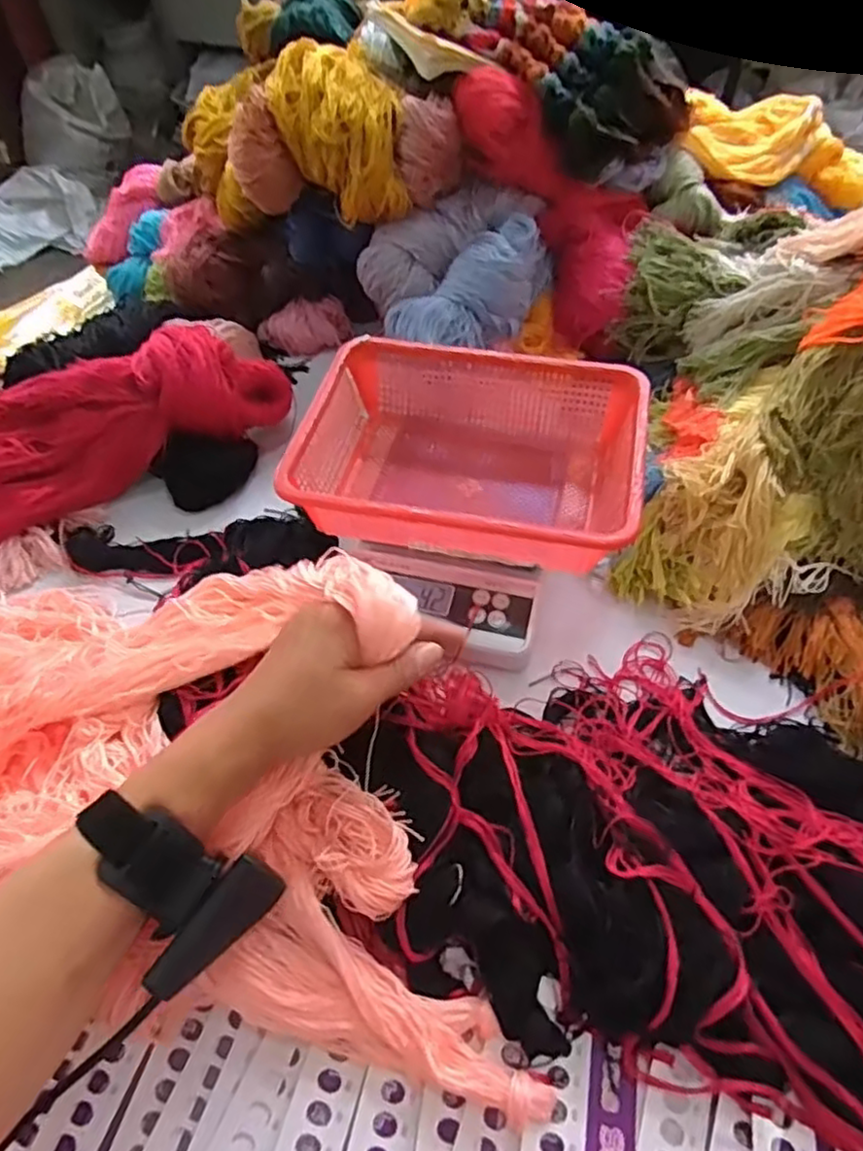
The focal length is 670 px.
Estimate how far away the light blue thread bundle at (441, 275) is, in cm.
62.3
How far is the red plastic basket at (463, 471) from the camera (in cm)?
52.4
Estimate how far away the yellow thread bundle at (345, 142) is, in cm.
61.3
